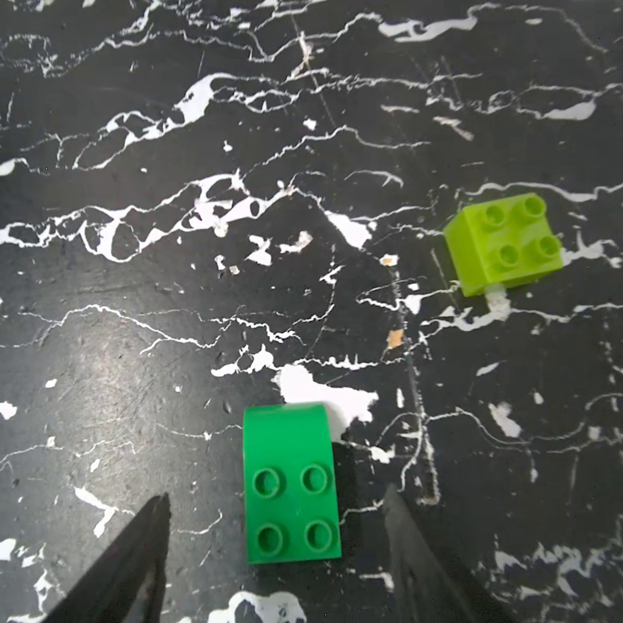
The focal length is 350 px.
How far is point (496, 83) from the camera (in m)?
0.172
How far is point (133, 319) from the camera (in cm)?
14.6
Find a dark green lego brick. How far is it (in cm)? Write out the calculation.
Pixel: (292, 509)
Edges: (244, 486), (333, 479)
Span in pixels = sqrt((333 - 244)**2 + (486 - 479)**2) = 89 px
Real span ~ 3.0 cm
Distance from the camera = focal length * real span / span in pixels = 350 * 3.0 / 89 = 11.8 cm
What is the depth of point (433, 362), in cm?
14.4
